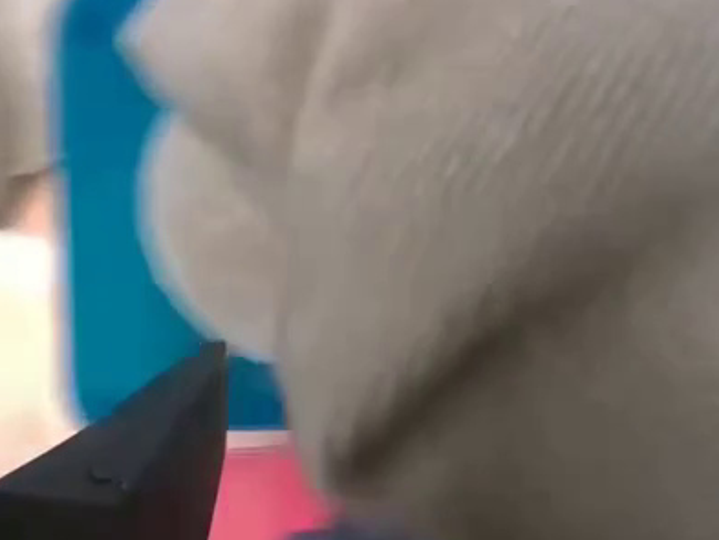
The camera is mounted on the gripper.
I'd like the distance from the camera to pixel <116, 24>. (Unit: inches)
It's about 10.1 in away.
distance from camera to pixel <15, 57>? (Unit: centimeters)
The camera is 29.9 cm from pixel <15, 57>.
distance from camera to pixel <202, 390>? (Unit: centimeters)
Somewhere near 7.9 cm.
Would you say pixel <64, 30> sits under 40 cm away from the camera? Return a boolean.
true
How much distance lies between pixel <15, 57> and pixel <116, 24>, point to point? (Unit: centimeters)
roughly 8.6 cm
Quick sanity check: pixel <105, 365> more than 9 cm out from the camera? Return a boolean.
true
